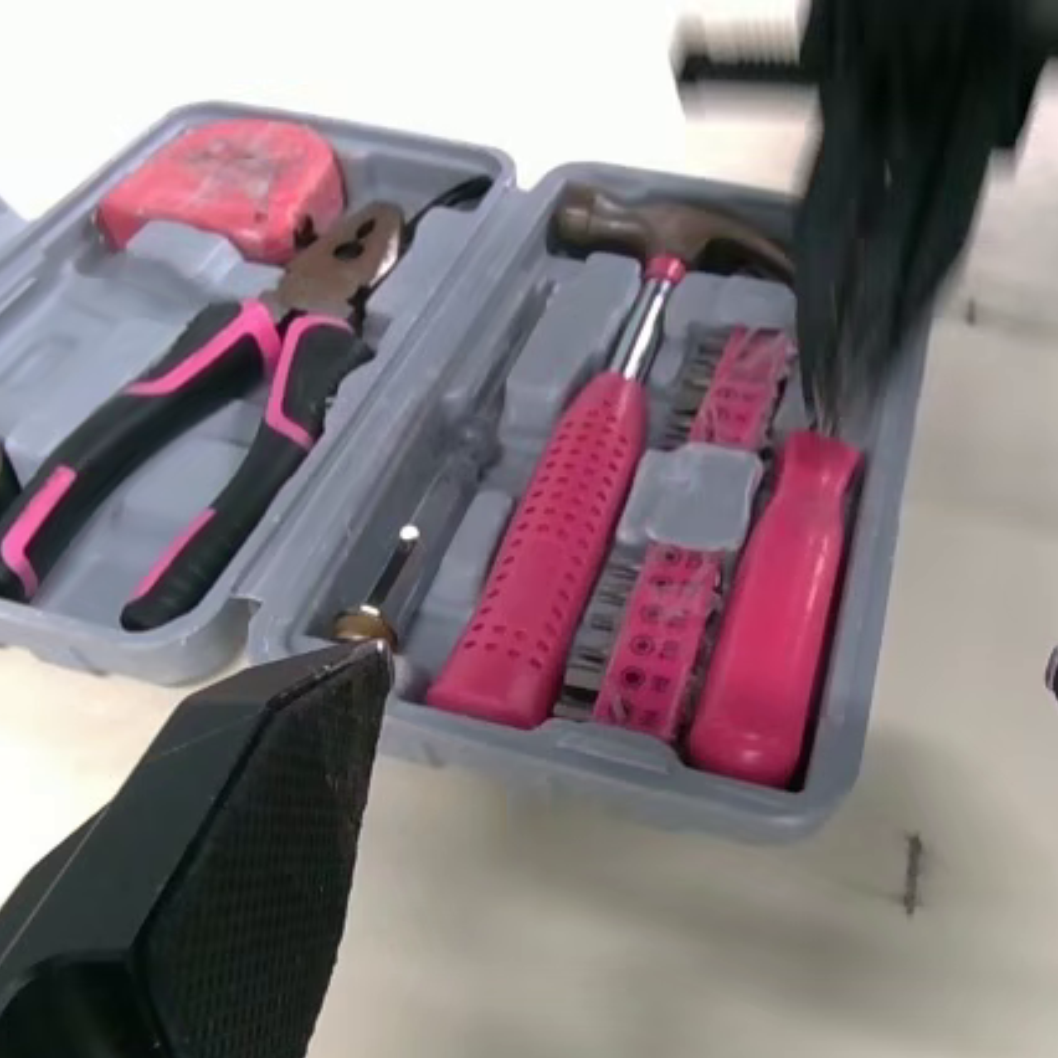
Prompt: the pink-handled driver how wide
Response: Approximately 0.9 in.

Prompt: Roughly how far is the pink-handled driver from the pink-grip hammer in the actual scene?
Response: Around 2.0 in.

Prompt: Where along the depth axis is the pink-handled driver, counting from the camera?
Response: 8.0 in from the camera.

